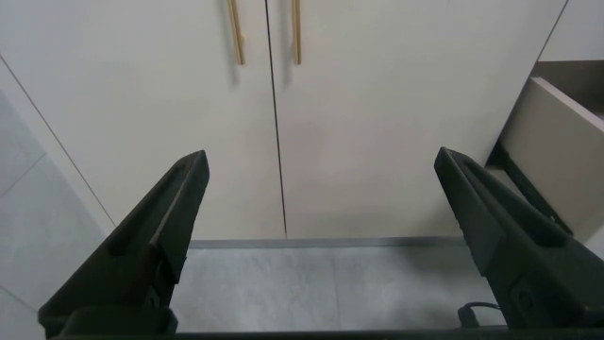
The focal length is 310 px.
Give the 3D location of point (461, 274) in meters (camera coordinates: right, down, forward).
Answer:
(0.400, 0.251, 0.751)

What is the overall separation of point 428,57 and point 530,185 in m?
0.29

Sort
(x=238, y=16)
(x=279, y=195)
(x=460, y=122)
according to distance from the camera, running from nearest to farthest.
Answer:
(x=238, y=16)
(x=460, y=122)
(x=279, y=195)

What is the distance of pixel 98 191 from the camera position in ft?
1.94

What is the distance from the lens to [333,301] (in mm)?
713

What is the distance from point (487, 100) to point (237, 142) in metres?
0.41

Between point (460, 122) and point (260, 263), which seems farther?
point (260, 263)

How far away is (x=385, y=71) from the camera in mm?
442

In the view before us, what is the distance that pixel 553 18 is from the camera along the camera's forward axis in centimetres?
39.7

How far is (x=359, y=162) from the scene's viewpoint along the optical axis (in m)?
0.56

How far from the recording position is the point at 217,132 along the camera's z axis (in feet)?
1.66

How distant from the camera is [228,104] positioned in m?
0.47

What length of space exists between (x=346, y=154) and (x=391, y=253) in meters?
0.38

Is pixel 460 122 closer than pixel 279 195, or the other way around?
pixel 460 122

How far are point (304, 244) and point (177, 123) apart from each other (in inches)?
17.82

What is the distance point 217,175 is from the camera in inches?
22.44

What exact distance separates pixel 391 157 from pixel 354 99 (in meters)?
0.14

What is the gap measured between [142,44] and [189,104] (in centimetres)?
10.0

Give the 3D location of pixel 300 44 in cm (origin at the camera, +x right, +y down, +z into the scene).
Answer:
(0.0, -17.4, 41.5)

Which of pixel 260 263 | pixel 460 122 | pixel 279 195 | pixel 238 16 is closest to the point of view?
pixel 238 16

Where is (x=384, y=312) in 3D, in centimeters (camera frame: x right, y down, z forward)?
(19.2, 31.7, 69.5)

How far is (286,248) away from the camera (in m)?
0.80
